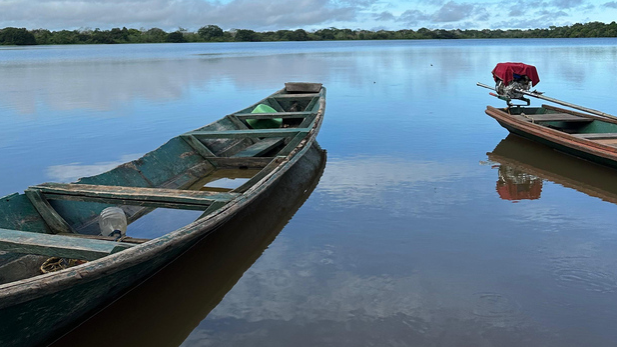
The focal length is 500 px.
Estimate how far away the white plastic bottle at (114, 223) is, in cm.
502.3
